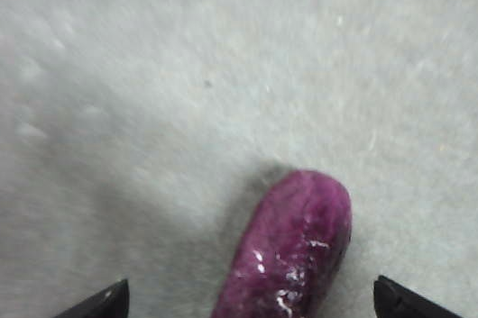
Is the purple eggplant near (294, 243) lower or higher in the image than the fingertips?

Higher.

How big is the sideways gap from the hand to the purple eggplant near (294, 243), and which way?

Right: 1.5 centimeters.

